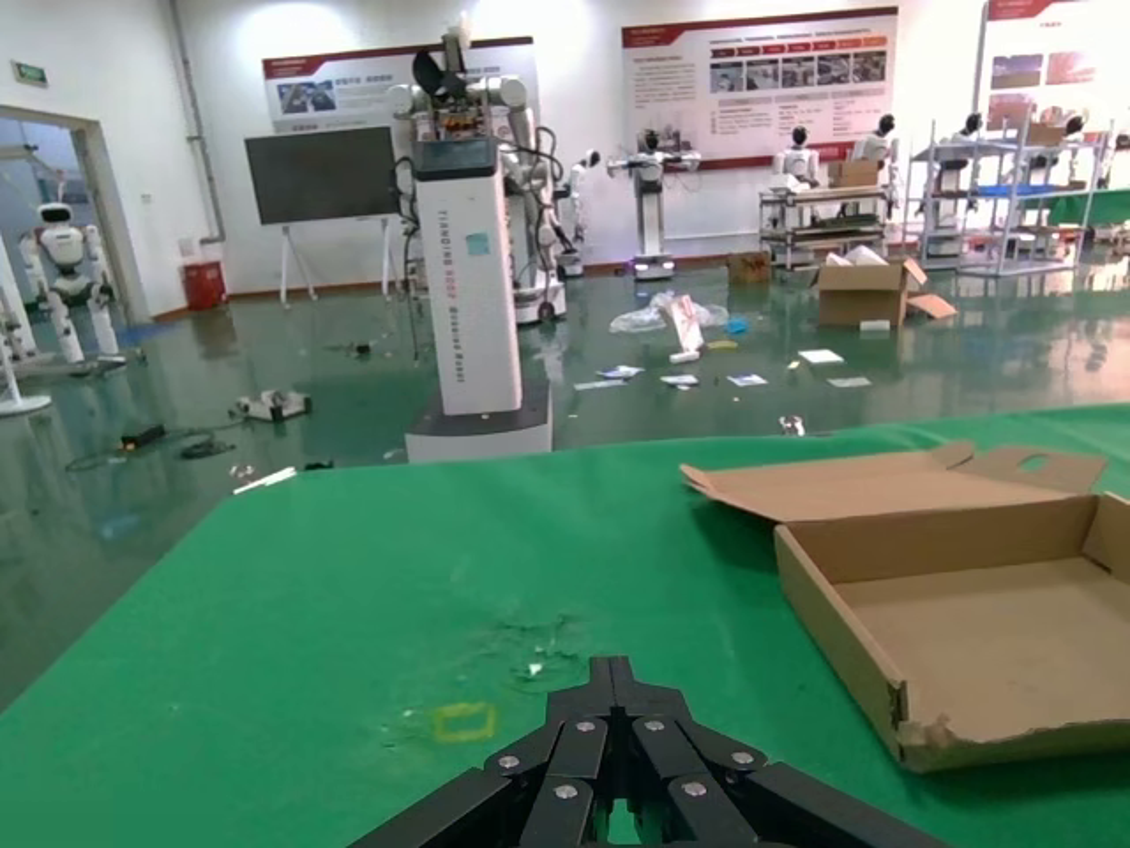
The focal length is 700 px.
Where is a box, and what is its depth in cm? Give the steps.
Position in the image: (844, 175)
Endpoints: (828, 174), (876, 174)
Apparent size = 876 - 828 = 48 px
Actual size ≈ 39.7 cm
Depth = focal length * actual size / apparent size = 700 * 39.7 / 48 = 579.0 cm
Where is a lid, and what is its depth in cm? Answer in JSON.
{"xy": [943, 477], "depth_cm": 64.9}
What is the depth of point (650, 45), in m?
6.112
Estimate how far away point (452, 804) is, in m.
0.110
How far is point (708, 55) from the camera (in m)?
6.113
